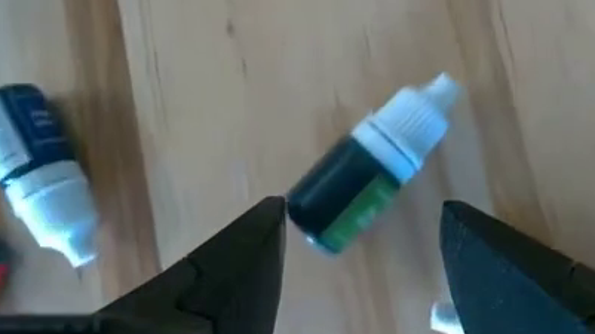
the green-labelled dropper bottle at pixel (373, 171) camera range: 0.108 m.
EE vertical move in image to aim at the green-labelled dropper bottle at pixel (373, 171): Up.
